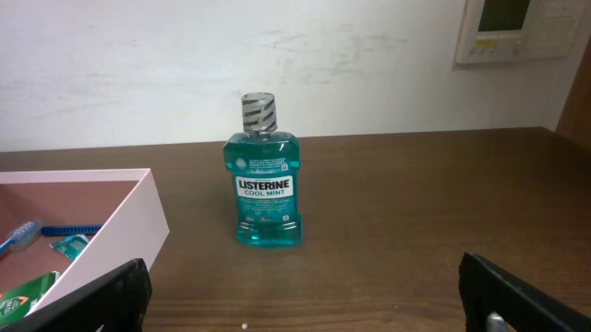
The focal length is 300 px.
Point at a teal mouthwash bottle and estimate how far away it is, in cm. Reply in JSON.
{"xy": [266, 180], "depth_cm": 31.3}
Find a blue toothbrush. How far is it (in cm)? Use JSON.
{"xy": [22, 234], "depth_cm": 34.6}
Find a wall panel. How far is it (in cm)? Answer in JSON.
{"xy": [517, 27], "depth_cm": 53.3}
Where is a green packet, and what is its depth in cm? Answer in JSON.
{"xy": [27, 290], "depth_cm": 26.0}
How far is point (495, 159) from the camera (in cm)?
52.9
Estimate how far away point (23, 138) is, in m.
0.616
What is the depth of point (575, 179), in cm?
46.3
